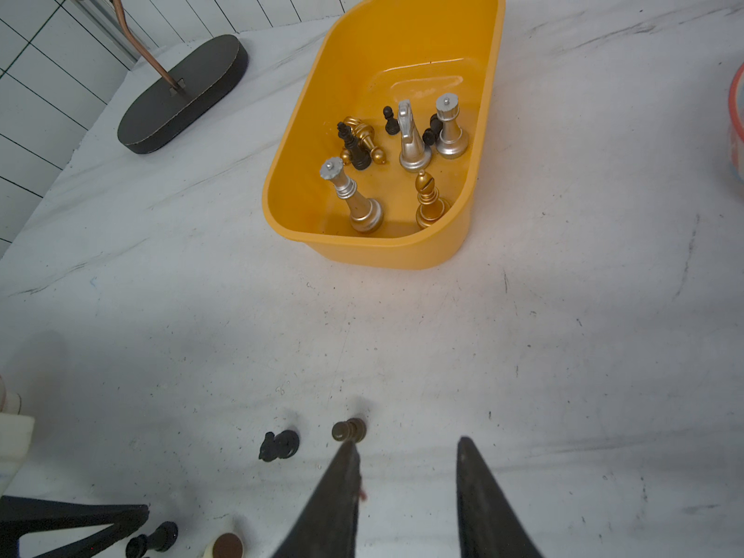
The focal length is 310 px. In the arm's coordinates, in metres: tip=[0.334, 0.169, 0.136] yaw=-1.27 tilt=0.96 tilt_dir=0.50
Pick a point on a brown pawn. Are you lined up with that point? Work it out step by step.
Brown pawn: at (348, 430)
Going straight down, the gripper lands at: (457, 453)
Gap right in the image ≈ -0.066 m
Gap up in the image ≈ 0.011 m
Image right, in the arm's axes = (cos(yaw), sin(yaw)) = (cos(-1.27), sin(-1.27)) = (0.296, -0.955)
Image up, in the arm's axes = (-sin(yaw), cos(yaw)) = (0.955, 0.296)
Move = gap right × image right + gap up × image up = -0.066 × (0.296, -0.955) + 0.011 × (0.955, 0.296) = (-0.009, 0.066) m
New position = tip + move = (0.334, 0.169) + (-0.009, 0.066) = (0.325, 0.235) m
Length of the move = √((-0.009)² + 0.066²) = 0.067 m
Lined up (within 0.02 m)? 0.067 ≥ 0.02, so no
